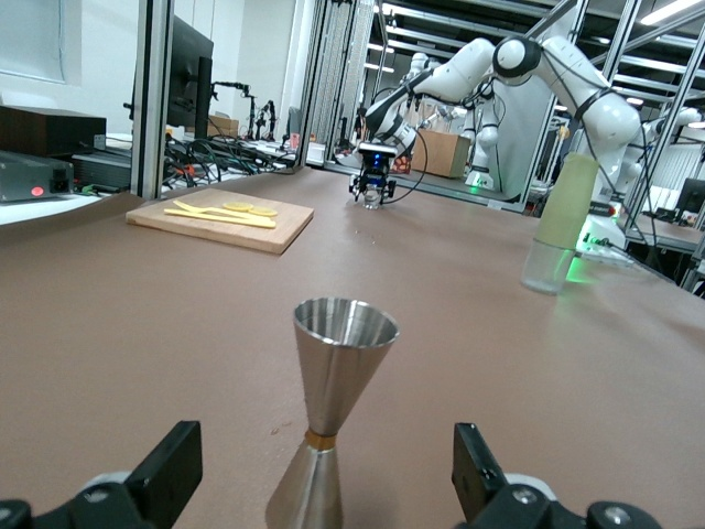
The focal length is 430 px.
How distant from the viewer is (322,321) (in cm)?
20.2

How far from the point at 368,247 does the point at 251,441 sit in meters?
0.549

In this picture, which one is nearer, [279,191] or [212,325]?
[212,325]

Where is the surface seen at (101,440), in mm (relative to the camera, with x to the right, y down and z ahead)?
(-148, 100, 246)

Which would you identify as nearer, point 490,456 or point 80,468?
point 490,456

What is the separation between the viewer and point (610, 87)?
1.081m

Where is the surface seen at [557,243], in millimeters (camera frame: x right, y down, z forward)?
(337, -44, 710)

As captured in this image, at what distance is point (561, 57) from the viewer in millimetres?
1103

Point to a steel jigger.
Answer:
(332, 409)

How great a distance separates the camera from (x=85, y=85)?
113.20 inches

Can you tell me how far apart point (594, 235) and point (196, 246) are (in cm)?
104.0

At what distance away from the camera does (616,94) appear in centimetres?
107.1

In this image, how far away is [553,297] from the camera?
73.0 centimetres

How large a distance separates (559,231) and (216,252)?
0.546 m

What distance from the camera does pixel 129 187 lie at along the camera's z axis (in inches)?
30.04

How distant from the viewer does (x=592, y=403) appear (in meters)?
0.401

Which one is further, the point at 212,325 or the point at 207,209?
the point at 207,209

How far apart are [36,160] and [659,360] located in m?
0.952

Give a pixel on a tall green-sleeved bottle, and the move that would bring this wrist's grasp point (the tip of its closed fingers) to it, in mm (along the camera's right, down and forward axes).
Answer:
[561, 220], offset (348, -142, 537)
